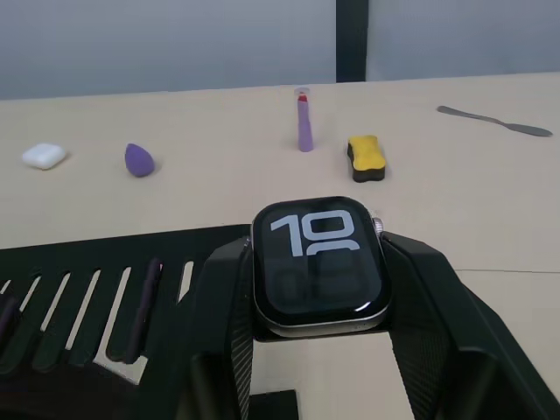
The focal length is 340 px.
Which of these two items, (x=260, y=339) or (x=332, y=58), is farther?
(x=332, y=58)

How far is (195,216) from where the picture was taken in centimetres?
38.8

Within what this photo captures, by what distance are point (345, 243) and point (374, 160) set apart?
31.9cm

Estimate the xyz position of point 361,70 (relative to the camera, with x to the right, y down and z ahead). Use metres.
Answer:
(0.166, -0.287, 0.708)

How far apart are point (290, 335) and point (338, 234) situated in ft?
0.097

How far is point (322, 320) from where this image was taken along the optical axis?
0.082 meters

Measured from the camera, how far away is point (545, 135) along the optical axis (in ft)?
1.425

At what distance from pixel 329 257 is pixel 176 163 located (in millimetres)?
418

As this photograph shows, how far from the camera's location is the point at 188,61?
0.727 metres

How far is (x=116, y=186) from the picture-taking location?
0.446 meters

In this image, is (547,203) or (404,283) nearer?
(404,283)

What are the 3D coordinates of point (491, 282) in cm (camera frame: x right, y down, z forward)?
(17.6, 6.1, 28.8)

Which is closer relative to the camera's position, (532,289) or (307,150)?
(532,289)

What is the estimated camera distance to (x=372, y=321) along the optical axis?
3.24 inches

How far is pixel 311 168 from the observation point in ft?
1.416

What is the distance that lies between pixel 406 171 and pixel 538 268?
166mm

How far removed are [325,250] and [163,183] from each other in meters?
0.386

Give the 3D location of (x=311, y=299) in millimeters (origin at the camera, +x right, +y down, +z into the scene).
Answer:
(7, 22, 84)

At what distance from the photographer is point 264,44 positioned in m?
0.689

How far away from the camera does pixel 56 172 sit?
48.6 centimetres

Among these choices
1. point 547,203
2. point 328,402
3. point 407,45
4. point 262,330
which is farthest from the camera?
point 407,45

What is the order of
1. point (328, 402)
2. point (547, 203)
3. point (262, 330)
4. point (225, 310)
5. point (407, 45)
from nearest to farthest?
point (225, 310) < point (262, 330) < point (328, 402) < point (547, 203) < point (407, 45)

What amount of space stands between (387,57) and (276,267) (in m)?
0.723
